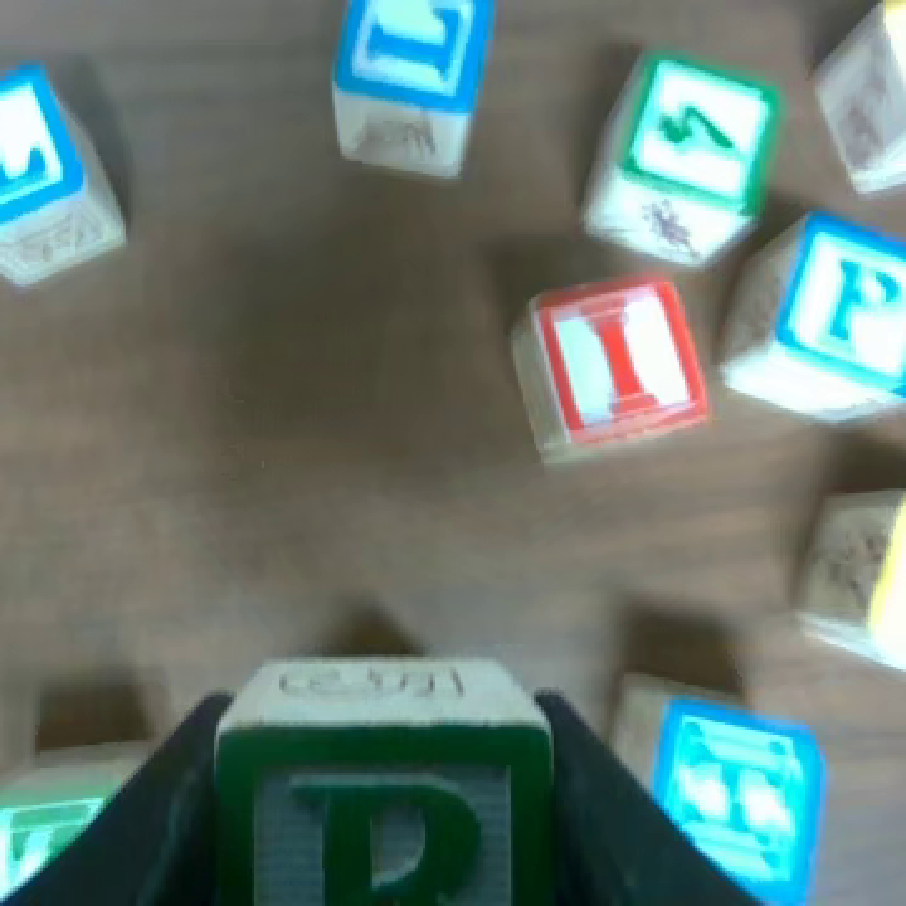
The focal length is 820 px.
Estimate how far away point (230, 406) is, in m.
0.20
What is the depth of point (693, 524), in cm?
19.1
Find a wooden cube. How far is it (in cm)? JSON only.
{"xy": [695, 124], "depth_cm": 17.1}
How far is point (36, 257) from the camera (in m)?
0.19
